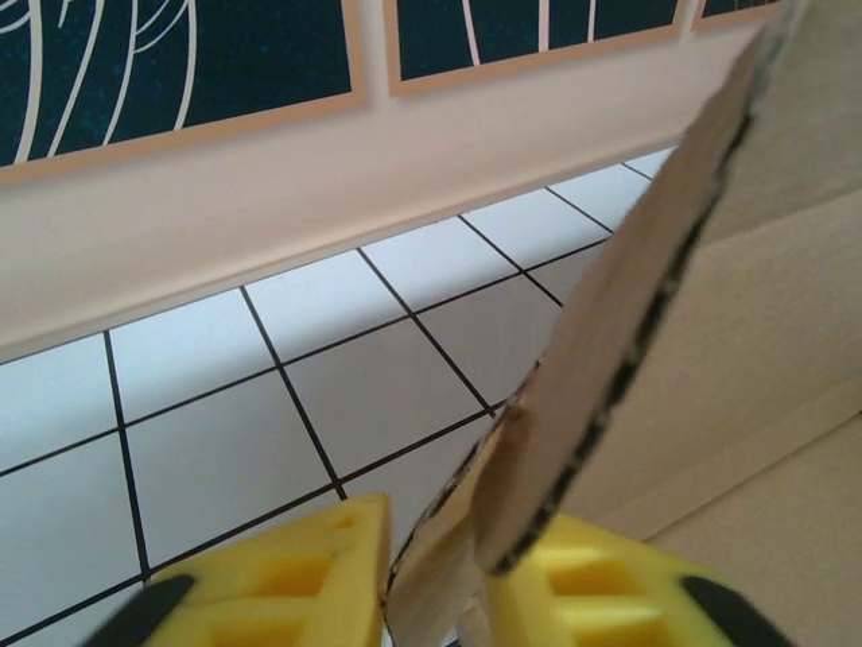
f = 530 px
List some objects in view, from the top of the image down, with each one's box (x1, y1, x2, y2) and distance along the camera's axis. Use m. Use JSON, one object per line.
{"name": "framed dark blue picture", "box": [0, 0, 365, 183], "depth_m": 0.327}
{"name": "framed dark blue picture", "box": [384, 0, 684, 96], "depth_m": 0.422}

